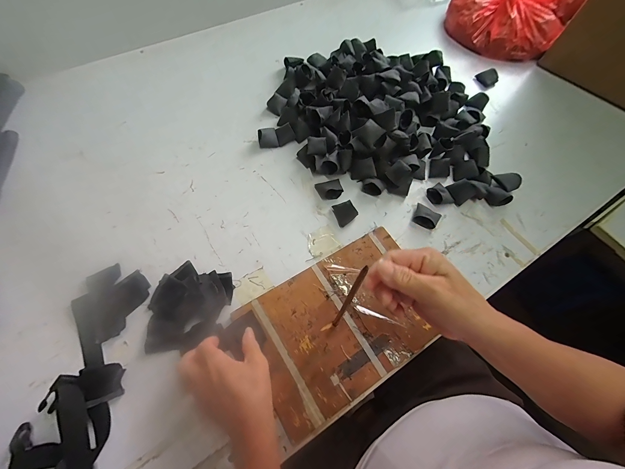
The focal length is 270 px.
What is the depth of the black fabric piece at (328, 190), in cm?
48.0
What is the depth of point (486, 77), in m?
0.61
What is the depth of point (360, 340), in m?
0.38
